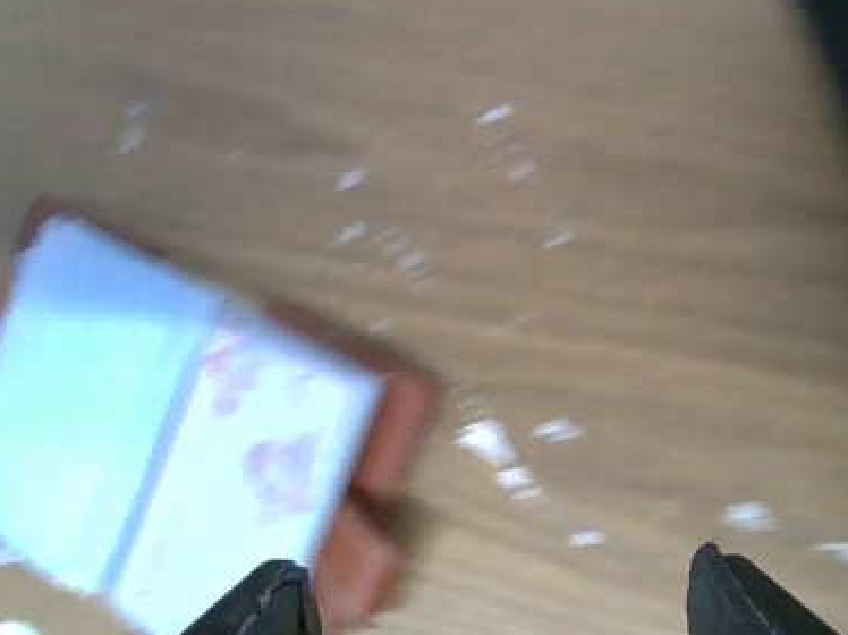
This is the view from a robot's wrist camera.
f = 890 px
Is it true that advancing the gripper 6 centimetres would make its fingertips undershoot the card holder at (180, 436)? Return JSON.
Answer: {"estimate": true}
Is the end effector offset to the right relative to the card holder at (180, 436)? Return JSON.
Answer: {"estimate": true}
